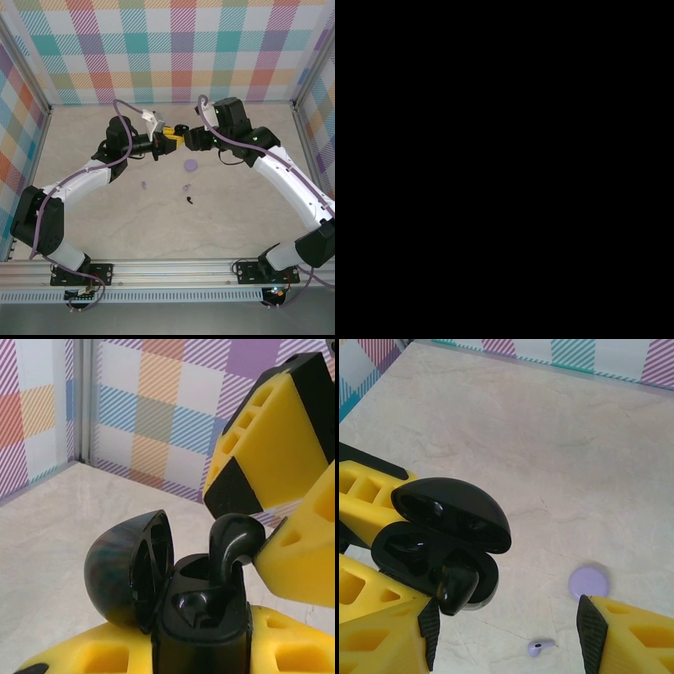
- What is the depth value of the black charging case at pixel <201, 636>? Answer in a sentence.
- It's roughly 6.4 centimeters from the lens.
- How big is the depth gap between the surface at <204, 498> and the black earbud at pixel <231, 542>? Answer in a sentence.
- It's 4.4 centimeters deeper.
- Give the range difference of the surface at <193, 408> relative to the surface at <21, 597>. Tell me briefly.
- Roughly 24.5 centimeters.
